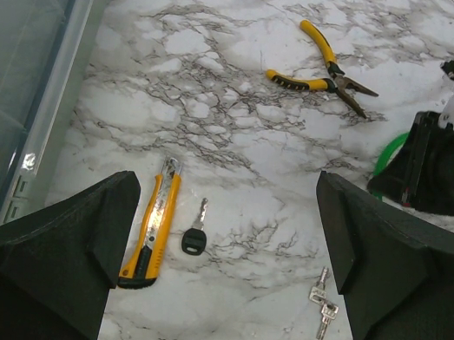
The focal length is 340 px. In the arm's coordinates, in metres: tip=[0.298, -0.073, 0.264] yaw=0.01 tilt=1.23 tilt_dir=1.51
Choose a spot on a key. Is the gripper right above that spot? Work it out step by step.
Key: pixel (194, 239)
Where the gripper would land: (195, 230)
Error right in the image ~ -0.001 m
Error up in the image ~ -0.009 m
Image right, in the arm's axes = (cos(yaw), sin(yaw)) = (cos(0.01), sin(0.01)) = (1.000, 0.010)
Image up, in the arm's axes = (-sin(yaw), cos(yaw)) = (-0.010, 1.000)
Move = error right * image right + error up * image up = -0.001 * (1.000, 0.010) + (-0.009) * (-0.010, 1.000) = (-0.001, -0.009) m
Goal = tip + move = (0.298, -0.073) + (-0.001, -0.009) = (0.297, -0.082) m
Distance to move = sqrt((-0.001)**2 + (-0.009)**2) = 0.009 m
Lined up (within 0.02 m)? 0.009 < 0.02, so yes
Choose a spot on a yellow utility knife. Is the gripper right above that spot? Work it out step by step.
Yellow utility knife: pixel (140, 272)
Where the gripper would land: (195, 230)
Error right in the image ~ -0.053 m
Error up in the image ~ -0.042 m
Image right, in the arm's axes = (cos(yaw), sin(yaw)) = (cos(0.01), sin(0.01)) = (1.000, 0.010)
Image up, in the arm's axes = (-sin(yaw), cos(yaw)) = (-0.010, 1.000)
Move = error right * image right + error up * image up = -0.053 * (1.000, 0.010) + (-0.042) * (-0.010, 1.000) = (-0.053, -0.043) m
Goal = tip + move = (0.298, -0.073) + (-0.053, -0.043) = (0.245, -0.116) m
Distance to move = sqrt((-0.053)**2 + (-0.043)**2) = 0.068 m
Lined up (within 0.02 m)? 0.068 >= 0.02, so no
